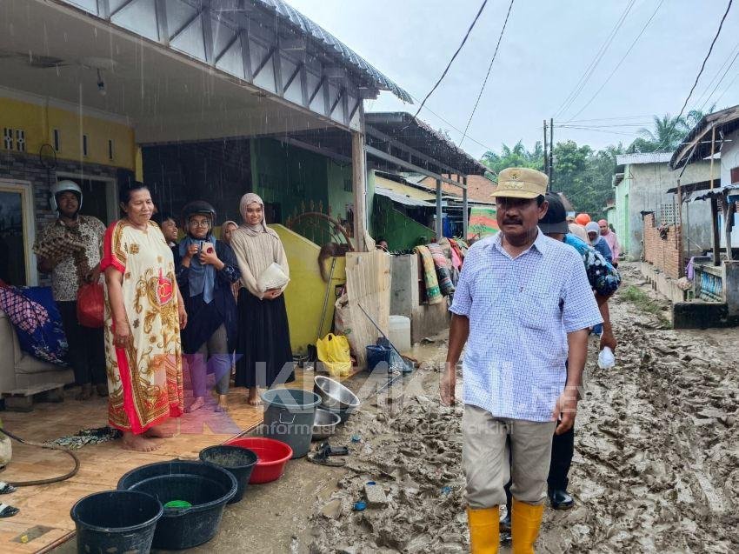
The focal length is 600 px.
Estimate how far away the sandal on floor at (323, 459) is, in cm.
449.2
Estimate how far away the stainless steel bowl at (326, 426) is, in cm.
500.4
